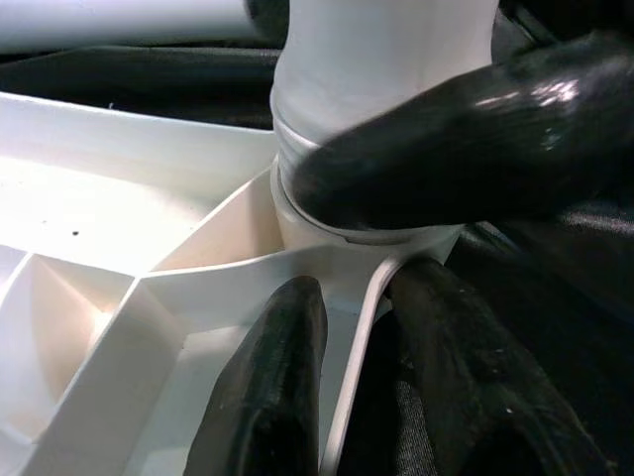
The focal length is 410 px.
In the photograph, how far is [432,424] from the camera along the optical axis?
66 mm

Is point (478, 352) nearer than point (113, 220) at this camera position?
Yes

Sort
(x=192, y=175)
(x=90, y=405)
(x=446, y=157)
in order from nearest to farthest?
(x=446, y=157)
(x=90, y=405)
(x=192, y=175)

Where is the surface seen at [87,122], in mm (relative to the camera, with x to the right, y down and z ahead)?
(-90, -44, 155)

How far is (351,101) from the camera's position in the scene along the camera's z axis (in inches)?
2.66

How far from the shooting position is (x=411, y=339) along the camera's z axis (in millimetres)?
81

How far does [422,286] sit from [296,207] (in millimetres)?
34

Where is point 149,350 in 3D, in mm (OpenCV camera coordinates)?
(-49, 32, 114)

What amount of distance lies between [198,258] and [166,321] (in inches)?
0.84

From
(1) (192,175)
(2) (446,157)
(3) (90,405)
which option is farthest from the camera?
(1) (192,175)

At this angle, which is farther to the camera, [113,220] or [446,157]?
[113,220]

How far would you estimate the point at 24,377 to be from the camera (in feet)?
0.363

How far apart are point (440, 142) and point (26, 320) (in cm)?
12.3

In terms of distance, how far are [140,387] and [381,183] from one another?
3.58 inches

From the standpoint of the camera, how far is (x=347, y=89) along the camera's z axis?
6.7 centimetres

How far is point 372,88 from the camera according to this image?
2.56 inches

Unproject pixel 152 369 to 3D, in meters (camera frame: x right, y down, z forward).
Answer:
(-0.048, 0.038, 0.115)

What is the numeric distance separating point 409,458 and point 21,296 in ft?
0.383

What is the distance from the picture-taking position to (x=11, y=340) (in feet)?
0.364

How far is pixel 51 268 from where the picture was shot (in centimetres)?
12.5

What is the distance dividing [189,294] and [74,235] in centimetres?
8.0

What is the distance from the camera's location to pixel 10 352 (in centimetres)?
11.0

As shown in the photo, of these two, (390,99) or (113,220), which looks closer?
(390,99)
